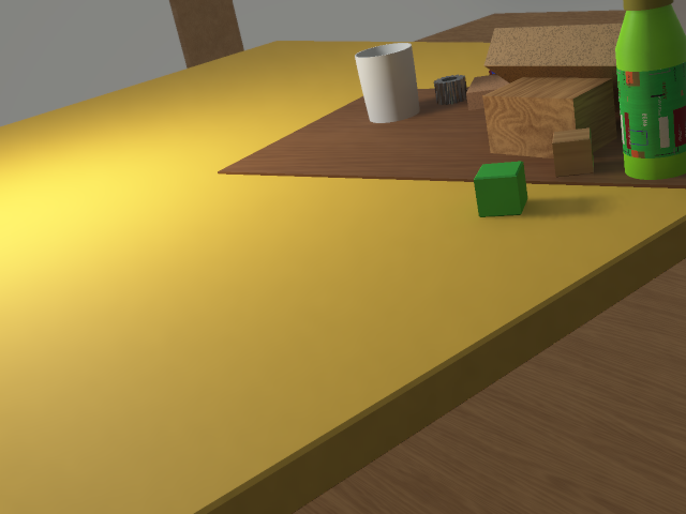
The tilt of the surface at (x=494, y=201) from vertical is 0 deg.
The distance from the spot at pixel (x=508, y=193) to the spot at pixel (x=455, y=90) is 32cm.
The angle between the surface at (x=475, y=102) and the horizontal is 90 deg.
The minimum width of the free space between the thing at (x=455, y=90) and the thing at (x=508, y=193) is 28cm.
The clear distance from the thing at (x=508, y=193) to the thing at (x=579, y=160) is 4cm.
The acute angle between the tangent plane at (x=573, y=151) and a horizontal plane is 90 deg.
